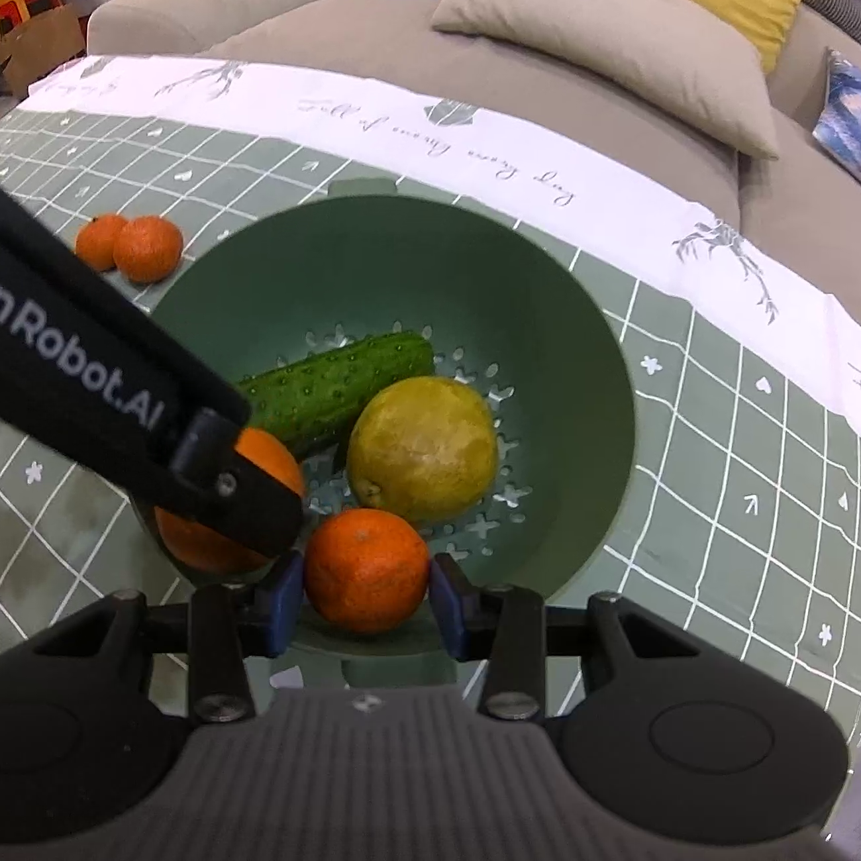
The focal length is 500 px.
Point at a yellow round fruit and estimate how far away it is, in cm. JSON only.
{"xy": [421, 455], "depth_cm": 18.0}
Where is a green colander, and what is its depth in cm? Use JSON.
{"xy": [362, 261], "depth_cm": 23.7}
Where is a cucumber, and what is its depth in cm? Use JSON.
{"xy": [310, 402], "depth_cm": 19.6}
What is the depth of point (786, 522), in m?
0.220
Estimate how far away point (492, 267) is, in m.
0.217
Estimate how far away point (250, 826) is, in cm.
3.7
